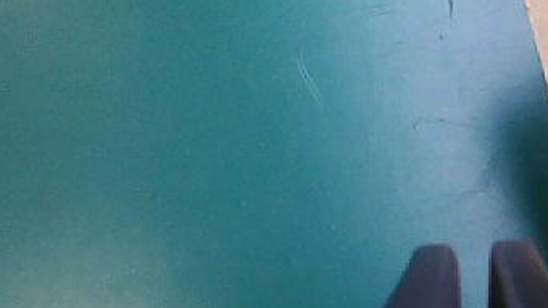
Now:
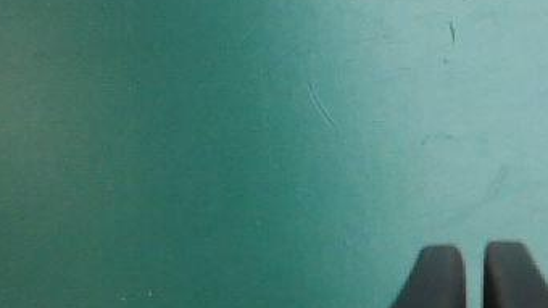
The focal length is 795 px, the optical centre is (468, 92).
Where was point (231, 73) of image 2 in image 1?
[217, 40]
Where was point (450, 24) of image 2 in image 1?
out of view
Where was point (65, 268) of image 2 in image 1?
[51, 241]
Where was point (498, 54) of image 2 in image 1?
[497, 31]
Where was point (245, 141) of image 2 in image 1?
[231, 115]
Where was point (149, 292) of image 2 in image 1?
[135, 270]
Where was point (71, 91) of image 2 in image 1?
[50, 52]
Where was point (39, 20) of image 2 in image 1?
out of view
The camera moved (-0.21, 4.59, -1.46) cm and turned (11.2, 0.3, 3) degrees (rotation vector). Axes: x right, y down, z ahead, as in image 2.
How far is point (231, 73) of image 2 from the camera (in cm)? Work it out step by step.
Same point in image 1: (217, 40)
Lens distortion: small
With the camera's turn undone = (217, 40) rotated by (-11.2, -0.3, -3) degrees = (212, 210)
Shift in y = 210 - 73 = 137 px
Pixels from centre = 210 - 92 = 118 px
Depth = (focal length × move down - pixels from centre × move ahead) / shift = (795 × 4.59 - 118 × (-1.46)) / 137 = (3649.05 - (-172.28)) / 137 = 3821.33 / 137 = 27.9 cm
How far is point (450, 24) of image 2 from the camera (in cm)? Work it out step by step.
Same point in image 1: out of view, so can't triangulate
Depth by eye ≈ 29.0 cm
